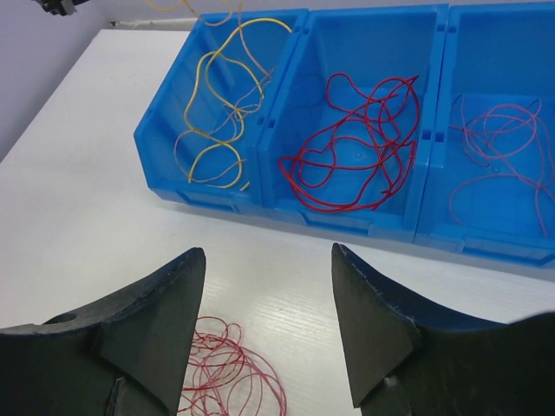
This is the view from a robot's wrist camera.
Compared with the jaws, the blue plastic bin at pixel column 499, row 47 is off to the right.
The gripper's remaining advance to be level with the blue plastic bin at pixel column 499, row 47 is 284 millimeters.
